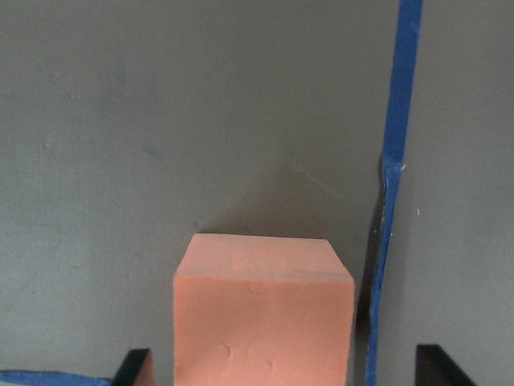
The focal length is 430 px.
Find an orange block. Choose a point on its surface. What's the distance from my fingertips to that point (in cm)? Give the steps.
Where the fingertips would meet: pixel (281, 357), depth: about 16.0 cm
Orange block: pixel (264, 306), depth: about 14.3 cm
Forward = object depth - fingertip depth = 14.3 - 16.0 = -1.7 cm
Right of the fingertips: about -0.7 cm
Down from the fingertips: about -2.3 cm
Distance = sqrt(forward^2 + right^2 + down^2) = sqrt((-1.7)^2 + (-0.7)^2 + (-2.3)^2) = 2.9 cm
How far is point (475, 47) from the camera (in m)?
0.186
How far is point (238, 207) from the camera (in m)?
0.198
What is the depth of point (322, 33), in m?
0.185
